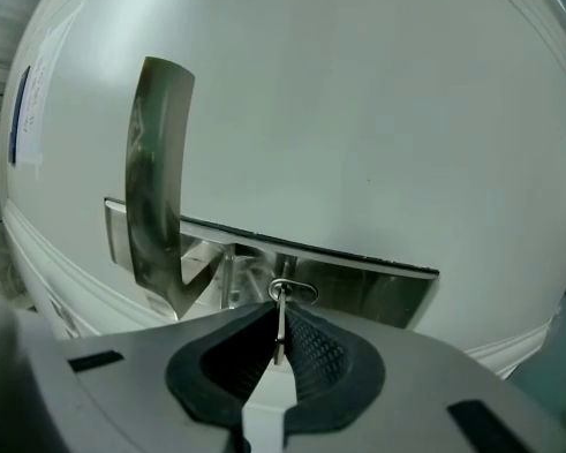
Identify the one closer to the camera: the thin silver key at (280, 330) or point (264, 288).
thin silver key at (280, 330)
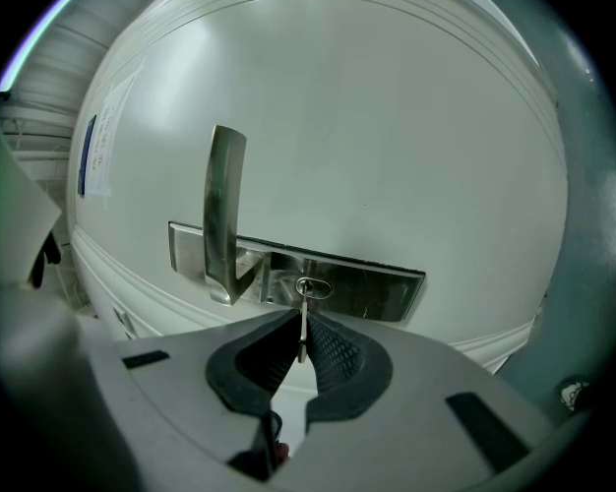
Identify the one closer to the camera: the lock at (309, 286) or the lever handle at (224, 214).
lever handle
